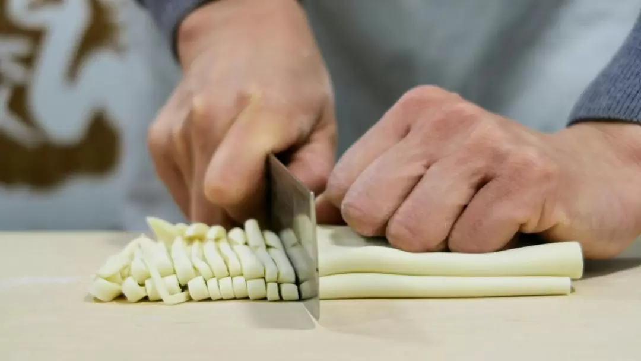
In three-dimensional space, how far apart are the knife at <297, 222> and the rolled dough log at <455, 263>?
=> Approximately 0.064 metres.
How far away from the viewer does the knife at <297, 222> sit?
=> Approximately 0.349 metres.
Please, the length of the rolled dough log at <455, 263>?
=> Approximately 0.104 metres.
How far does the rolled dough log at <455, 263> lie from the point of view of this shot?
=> Approximately 0.348 metres.
